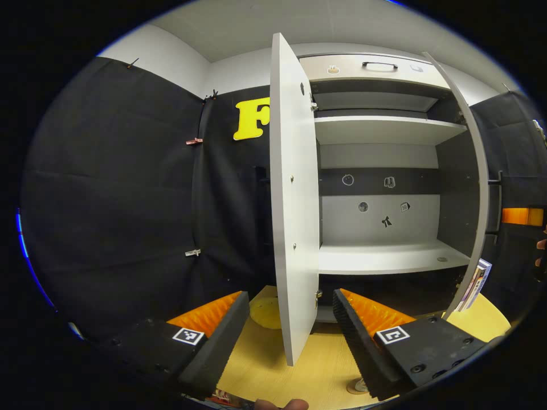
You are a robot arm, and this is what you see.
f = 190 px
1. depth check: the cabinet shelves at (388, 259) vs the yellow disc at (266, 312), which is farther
The farther one is the yellow disc.
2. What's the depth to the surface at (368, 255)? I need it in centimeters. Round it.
Estimated at 51 centimeters.
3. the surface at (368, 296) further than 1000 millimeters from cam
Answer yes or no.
No.
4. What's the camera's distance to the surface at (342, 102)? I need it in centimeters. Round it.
58 centimeters from the camera.
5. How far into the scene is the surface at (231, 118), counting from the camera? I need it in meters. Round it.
About 1.05 meters from the camera.
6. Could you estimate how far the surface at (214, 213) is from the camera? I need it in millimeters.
The depth is 1012 millimeters.
